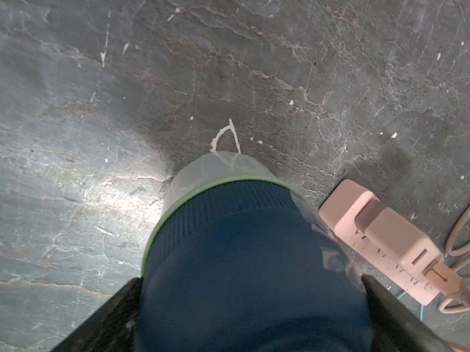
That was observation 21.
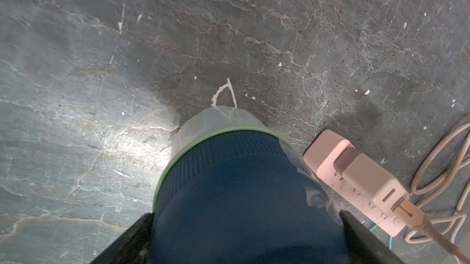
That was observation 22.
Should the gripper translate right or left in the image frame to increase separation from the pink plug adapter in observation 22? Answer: left
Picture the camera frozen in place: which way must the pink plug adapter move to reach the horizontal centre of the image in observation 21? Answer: left
